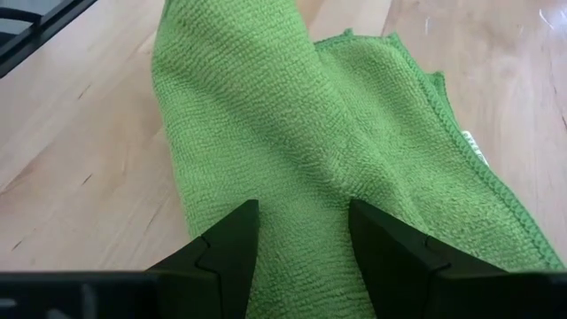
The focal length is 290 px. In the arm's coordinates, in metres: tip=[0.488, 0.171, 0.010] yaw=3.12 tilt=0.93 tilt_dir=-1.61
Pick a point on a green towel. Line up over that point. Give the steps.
Green towel: pixel (301, 159)
Going straight down, the gripper lands at: (308, 211)
Error right in the picture ≈ -0.002 m
Error up in the picture ≈ 0.020 m
Picture right, in the arm's axes = (cos(yaw), sin(yaw)) = (cos(3.12), sin(3.12)) = (-1.000, 0.022)
Picture up, in the arm's axes = (-sin(yaw), cos(yaw)) = (-0.022, -1.000)
Move = error right · picture right + error up · picture up = -0.002 · (-1.000, 0.022) + 0.020 · (-0.022, -1.000) = (0.002, -0.020) m
New position = tip + move = (0.488, 0.171) + (0.002, -0.020) = (0.490, 0.151) m
Distance to move = √(0.002² + (-0.020)²) = 0.02010 m
Lined up already (within 0.02 m)? 0.02010 ≥ 0.02, so no
